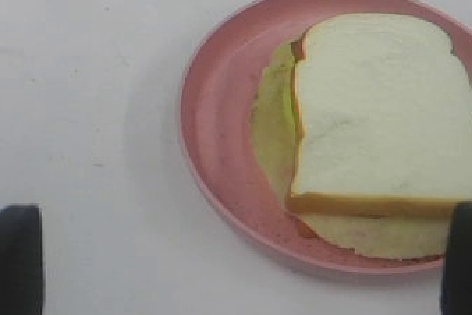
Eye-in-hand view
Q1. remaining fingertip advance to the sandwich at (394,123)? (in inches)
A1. about 9.3 inches

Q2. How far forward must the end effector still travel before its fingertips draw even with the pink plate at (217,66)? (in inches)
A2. about 12.4 inches

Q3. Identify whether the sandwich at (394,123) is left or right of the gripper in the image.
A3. right

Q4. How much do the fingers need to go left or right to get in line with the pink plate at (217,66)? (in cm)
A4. left 1.1 centimeters

